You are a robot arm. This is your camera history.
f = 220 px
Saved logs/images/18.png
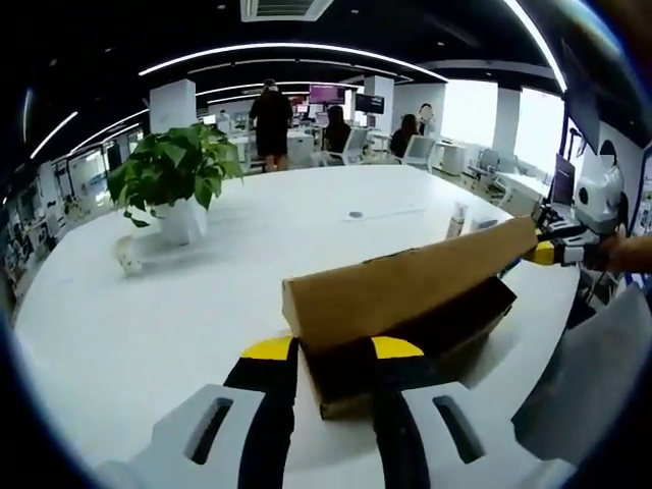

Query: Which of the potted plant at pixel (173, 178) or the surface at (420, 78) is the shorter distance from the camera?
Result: Going with the potted plant at pixel (173, 178).
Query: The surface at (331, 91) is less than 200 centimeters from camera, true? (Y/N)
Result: N
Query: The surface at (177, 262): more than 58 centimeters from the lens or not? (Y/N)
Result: N
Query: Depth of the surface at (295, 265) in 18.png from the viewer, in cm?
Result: Its depth is about 42.0 centimeters.
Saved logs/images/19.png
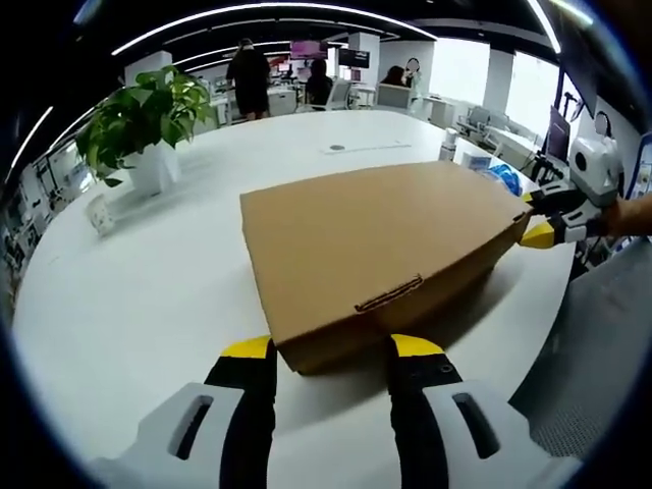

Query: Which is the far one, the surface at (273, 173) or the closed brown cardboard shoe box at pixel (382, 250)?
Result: The surface at (273, 173) lies farther out.
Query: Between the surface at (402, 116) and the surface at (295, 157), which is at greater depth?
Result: The surface at (402, 116), it's more distant.
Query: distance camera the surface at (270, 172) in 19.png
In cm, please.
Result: About 42.7 centimeters.
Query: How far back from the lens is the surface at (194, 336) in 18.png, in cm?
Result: Close to 26.0 centimeters.
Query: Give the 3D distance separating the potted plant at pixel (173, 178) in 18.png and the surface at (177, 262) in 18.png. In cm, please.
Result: They're about 19.2 centimeters apart.
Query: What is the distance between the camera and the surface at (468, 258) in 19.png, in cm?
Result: Looks like 12.5 centimeters.
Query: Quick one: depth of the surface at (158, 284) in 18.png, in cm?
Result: That's 34.1 centimeters.
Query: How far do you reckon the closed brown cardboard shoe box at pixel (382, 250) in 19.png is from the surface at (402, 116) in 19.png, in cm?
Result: Roughly 118.3 centimeters.
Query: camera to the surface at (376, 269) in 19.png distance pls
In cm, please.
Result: 11.4 centimeters.
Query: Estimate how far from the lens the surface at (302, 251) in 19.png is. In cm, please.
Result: I'd estimate 12.5 centimeters.
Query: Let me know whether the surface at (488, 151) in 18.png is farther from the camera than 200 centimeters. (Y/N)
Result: Y
